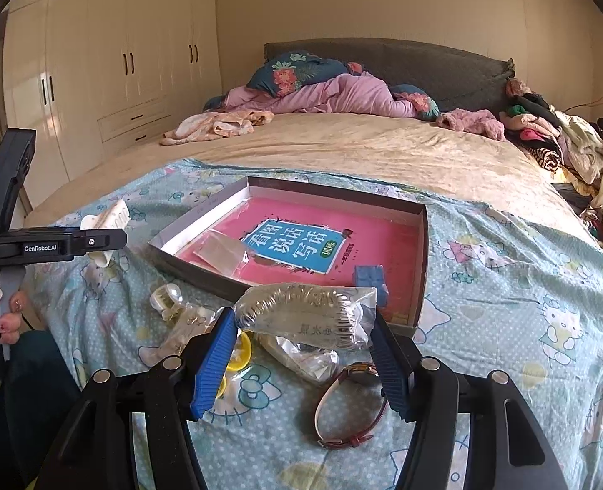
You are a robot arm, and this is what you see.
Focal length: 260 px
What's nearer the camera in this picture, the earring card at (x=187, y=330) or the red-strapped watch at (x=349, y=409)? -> the red-strapped watch
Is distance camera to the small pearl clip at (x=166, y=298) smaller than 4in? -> no
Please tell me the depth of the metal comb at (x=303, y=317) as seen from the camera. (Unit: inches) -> 4.3in
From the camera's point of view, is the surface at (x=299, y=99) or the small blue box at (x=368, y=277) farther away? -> the surface at (x=299, y=99)
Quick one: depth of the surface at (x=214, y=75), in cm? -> 236.2cm
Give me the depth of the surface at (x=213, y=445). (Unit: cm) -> 13.9cm
